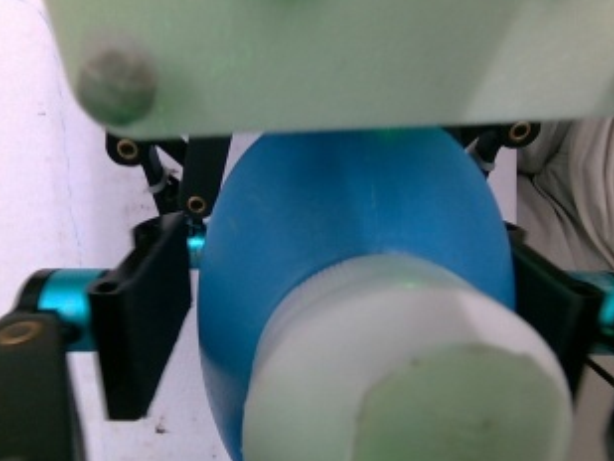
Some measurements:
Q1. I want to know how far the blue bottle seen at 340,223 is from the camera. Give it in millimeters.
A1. Approximately 75 mm.

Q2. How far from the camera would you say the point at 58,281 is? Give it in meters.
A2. It's about 0.088 m away.

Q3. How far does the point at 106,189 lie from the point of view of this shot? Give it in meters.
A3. Around 0.276 m.

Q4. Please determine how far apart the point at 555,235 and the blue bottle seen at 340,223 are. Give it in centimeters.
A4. I'd say 43.3 cm.

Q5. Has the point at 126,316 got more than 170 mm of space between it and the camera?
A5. No

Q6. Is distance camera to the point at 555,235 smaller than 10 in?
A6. No

